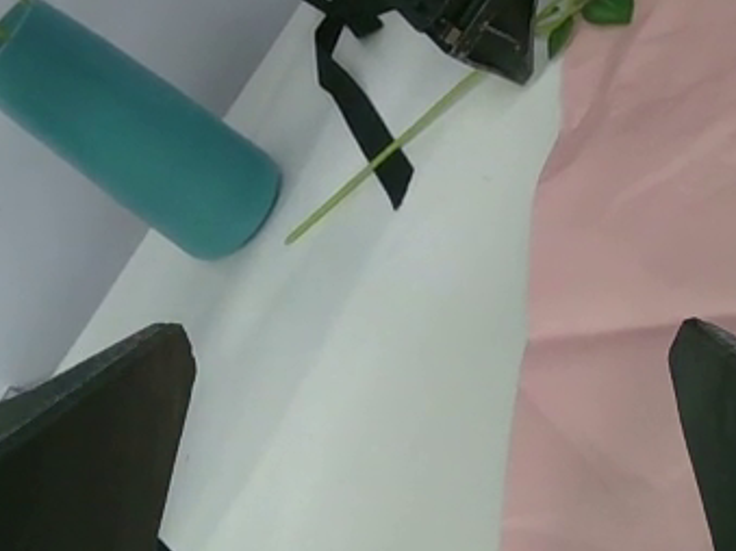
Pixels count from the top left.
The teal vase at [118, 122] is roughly 85 millimeters across.
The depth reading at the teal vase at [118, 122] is 561 millimeters.
